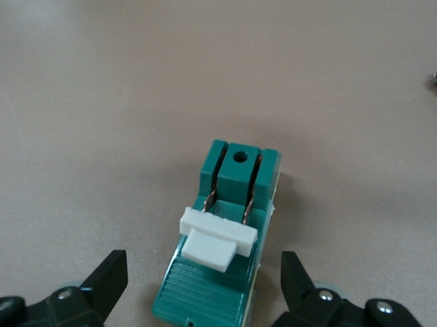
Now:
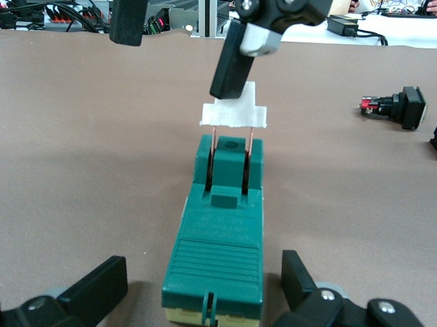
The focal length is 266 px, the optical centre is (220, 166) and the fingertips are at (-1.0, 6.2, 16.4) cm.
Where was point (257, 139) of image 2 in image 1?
[271, 150]
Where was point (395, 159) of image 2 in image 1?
out of view
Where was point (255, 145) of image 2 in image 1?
[268, 158]
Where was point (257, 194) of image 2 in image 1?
[260, 214]
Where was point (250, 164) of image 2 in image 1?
[255, 185]
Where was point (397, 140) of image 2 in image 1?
out of view
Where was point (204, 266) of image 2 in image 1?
[191, 293]
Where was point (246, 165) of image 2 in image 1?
[254, 180]
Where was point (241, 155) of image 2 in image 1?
[247, 174]
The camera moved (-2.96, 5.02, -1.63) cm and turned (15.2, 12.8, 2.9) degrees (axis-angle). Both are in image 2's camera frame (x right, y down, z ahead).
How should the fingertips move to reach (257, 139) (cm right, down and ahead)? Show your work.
In image 1: (271, 150)
Lens distortion: small
Corrected for the turn = (271, 150) rotated by (-15.2, -12.8, -2.9) degrees = (212, 220)
Parallax in y = 220 − 139 = 81 px
Pixels from centre = 220 − 166 = 54 px
Depth = (focal length × move down − pixels from centre × move ahead) / parallax = (266 × 5.02 − 54 × (-1.63)) / 81 = (1335.32 − (-88.02)) / 81 = 1423.34 / 81 = 17.6 cm
Right of the camera = (x − centre x) × depth / focal length = (257 − 220) × 17.6 / 266 = 2.4 cm
Down from the camera = (y − centre y) × depth / focal length = (139 − 166) × 17.6 / 266 = -1.8 cm
Offset = (right, down, depth) − fingertips = (2.4, -1.8, 17.6) − (-1.0, 6.2, 16.4) = (3.4, -8.0, 1.2) cm
Is that point where the fingertips would close? no
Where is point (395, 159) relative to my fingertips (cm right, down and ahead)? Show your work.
In image 1: out of view, so can't triangulate
Estimated depth ≈ 24.9 cm
Right of the camera = (x − centre x) × depth / focal length = (395 − 220) × 24.9 / 266 = 16.4 cm
Down from the camera = (y − centre y) × depth / focal length = (159 − 166) × 24.9 / 266 = -0.7 cm
Offset = (right, down, depth) − fingertips = (16.4, -0.7, 24.9) − (-1.0, 6.2, 16.4) = (17.4, -6.9, 8.5) cm
Is that point where the fingertips would close? no
